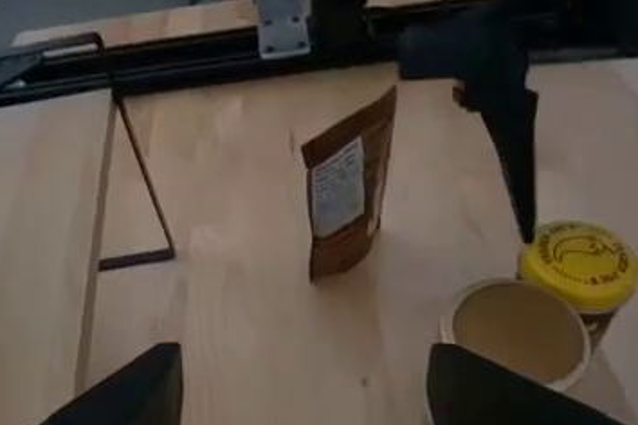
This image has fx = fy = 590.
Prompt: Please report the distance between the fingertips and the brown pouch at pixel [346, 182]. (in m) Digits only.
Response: 0.263

